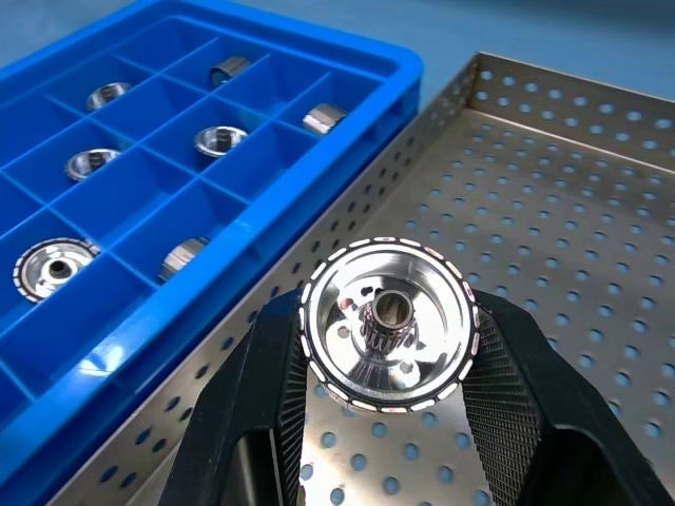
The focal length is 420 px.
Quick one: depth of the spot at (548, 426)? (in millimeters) About 58 mm.
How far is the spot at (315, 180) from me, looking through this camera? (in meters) Depth: 0.21 m.
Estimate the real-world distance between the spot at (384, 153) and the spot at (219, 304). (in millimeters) Somewhere around 122 mm.
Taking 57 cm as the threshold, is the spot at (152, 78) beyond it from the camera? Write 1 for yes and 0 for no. 0
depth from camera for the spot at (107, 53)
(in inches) I'd say 12 in.
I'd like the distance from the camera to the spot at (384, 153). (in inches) Its depth is about 9 in.
